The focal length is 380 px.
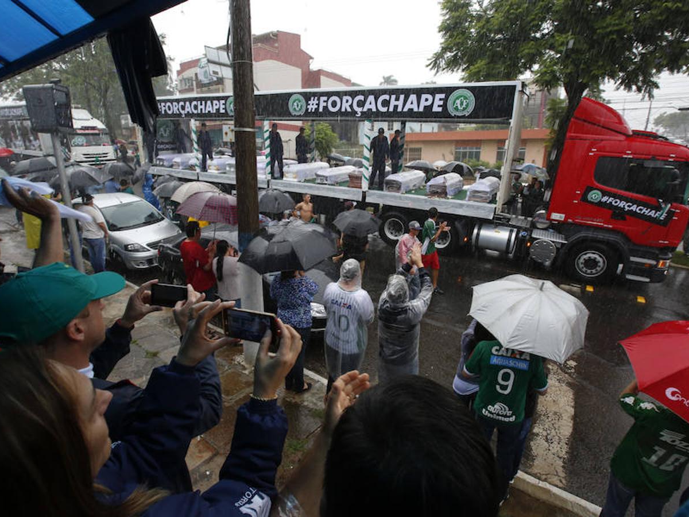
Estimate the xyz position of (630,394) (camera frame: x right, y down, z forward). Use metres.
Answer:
(1.85, 0.88, 2.48)

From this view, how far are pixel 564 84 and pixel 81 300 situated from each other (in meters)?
14.2

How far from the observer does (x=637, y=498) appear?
2.51 metres

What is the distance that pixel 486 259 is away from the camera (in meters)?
9.80

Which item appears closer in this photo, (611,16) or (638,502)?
(638,502)

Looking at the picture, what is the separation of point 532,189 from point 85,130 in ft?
84.1

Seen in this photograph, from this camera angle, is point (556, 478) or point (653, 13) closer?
point (556, 478)

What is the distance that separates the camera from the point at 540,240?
8496 mm

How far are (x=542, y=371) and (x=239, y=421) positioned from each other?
2.36m

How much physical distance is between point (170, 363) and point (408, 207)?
9010 mm

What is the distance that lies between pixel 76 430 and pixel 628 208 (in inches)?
378

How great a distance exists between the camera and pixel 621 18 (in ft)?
33.4

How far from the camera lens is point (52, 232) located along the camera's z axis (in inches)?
104

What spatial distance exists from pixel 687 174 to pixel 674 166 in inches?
11.0

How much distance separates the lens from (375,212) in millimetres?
11252

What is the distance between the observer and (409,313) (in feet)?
10.6

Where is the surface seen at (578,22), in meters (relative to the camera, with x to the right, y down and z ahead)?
(6.66, -6.70, 10.88)

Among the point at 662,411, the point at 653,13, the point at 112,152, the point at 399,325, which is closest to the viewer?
the point at 662,411

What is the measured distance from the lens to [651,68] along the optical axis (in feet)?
35.2

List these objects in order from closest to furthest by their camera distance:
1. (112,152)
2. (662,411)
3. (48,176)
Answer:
1. (662,411)
2. (48,176)
3. (112,152)

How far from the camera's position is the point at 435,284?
747 cm

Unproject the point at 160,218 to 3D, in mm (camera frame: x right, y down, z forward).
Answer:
(-4310, -949, 8950)

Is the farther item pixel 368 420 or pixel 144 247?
pixel 144 247
